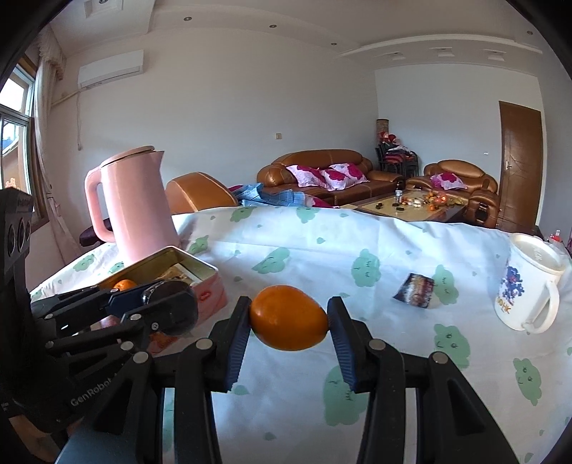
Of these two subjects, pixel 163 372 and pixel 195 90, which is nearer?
pixel 163 372

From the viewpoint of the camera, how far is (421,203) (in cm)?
161.2

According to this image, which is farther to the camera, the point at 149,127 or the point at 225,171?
the point at 225,171

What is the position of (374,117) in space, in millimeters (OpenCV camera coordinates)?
(1741, -2608, 3636)

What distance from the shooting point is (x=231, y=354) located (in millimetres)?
75

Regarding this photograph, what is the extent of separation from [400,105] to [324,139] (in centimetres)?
195.2

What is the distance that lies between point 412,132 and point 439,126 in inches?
22.89

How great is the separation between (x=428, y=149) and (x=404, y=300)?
420.5 centimetres

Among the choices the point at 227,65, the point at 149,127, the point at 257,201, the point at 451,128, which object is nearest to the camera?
the point at 257,201

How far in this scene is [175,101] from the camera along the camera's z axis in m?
1.829

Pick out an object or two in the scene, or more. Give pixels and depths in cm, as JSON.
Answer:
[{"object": "orange", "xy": [288, 317], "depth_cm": 9.9}]

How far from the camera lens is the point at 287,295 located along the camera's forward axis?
0.351 ft

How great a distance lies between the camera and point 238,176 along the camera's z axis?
2580mm

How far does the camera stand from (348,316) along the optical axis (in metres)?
0.097

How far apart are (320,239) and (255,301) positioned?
25.5cm

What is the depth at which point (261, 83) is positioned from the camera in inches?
90.88

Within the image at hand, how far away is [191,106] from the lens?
1955mm

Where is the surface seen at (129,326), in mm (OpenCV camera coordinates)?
(-85, 43, 89)
